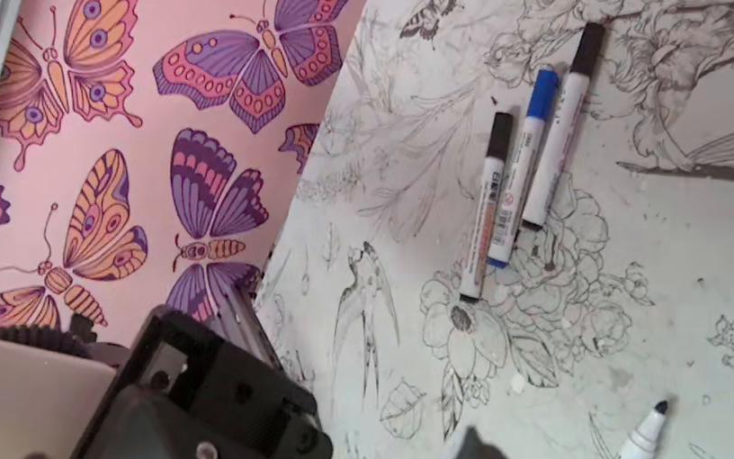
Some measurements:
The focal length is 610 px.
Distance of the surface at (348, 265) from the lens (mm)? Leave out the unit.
634
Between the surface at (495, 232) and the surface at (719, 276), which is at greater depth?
surface at (495, 232)
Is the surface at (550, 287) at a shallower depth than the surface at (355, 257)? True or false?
true
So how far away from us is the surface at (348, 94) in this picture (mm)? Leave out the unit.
698
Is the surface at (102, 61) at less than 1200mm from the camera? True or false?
true
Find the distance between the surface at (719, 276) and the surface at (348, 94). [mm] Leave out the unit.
431
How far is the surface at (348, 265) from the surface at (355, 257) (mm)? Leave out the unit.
13
